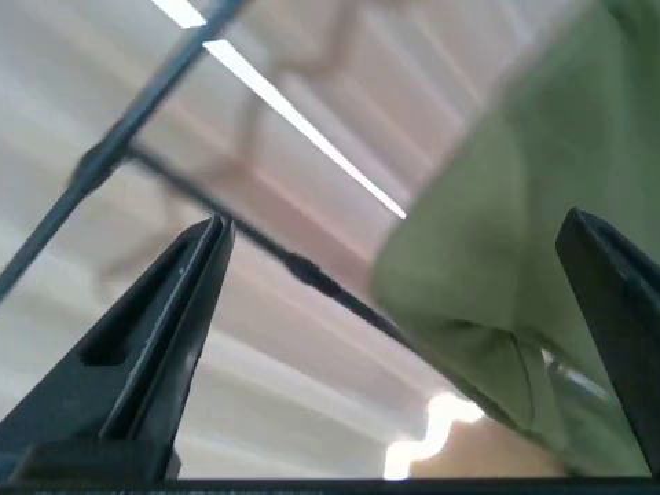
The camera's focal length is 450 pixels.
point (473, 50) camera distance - 750mm
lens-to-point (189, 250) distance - 138mm
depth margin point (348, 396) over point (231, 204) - 292mm
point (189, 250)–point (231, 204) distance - 641mm
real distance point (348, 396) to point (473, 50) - 777mm
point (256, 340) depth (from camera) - 890mm
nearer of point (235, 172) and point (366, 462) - point (235, 172)
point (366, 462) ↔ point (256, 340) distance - 597mm
